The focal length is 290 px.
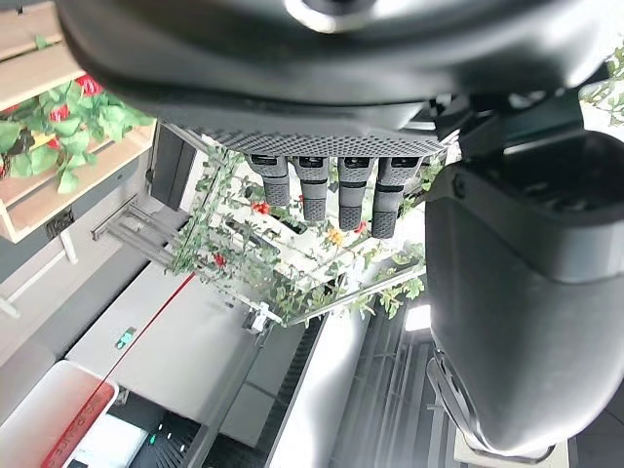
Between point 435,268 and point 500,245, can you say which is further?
point 435,268

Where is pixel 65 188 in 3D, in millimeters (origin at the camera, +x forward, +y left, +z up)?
(634, 559, 121)

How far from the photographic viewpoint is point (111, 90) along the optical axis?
5.4cm

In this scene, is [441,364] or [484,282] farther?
[441,364]

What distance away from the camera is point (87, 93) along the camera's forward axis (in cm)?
56.2

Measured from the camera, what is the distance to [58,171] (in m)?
0.619

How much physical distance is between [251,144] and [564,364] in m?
0.092

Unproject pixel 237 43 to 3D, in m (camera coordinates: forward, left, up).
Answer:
(0.045, 0.013, 0.030)

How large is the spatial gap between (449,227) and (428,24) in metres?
0.041

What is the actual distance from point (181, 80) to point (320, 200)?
12.6 centimetres

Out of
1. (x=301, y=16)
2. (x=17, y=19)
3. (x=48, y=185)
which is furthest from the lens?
(x=48, y=185)

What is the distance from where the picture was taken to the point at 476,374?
0.253 ft

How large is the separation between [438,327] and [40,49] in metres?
0.674

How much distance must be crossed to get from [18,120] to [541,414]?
70.4 centimetres

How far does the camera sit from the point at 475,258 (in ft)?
0.212

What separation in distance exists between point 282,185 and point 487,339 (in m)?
0.118

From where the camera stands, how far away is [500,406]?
0.240ft

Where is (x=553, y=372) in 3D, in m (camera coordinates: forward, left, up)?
(0.062, -0.047, -0.027)

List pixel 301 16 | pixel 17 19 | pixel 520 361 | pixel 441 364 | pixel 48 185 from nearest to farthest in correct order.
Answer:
pixel 301 16 → pixel 520 361 → pixel 441 364 → pixel 17 19 → pixel 48 185

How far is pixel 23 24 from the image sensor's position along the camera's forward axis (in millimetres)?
441

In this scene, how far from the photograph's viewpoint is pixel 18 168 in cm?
51.4

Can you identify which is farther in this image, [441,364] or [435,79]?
[441,364]

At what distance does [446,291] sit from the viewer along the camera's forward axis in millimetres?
78
